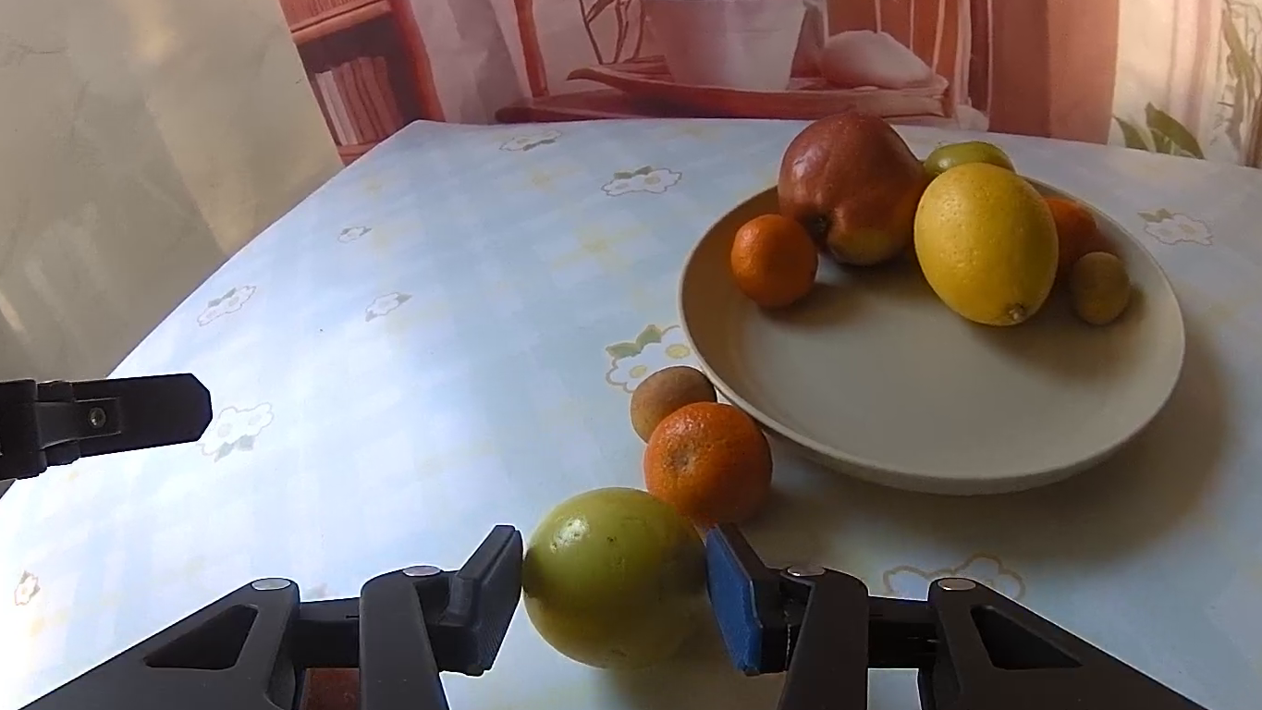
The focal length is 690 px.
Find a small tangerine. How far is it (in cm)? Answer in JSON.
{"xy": [772, 261], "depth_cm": 25.6}
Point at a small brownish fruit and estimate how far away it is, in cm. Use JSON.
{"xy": [670, 401], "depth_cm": 21.7}
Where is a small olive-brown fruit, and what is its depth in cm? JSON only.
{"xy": [1100, 286], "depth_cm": 21.3}
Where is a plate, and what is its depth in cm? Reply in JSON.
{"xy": [925, 399], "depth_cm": 21.9}
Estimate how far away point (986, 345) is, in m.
0.229
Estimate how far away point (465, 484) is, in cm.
24.3
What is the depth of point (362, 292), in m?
0.368
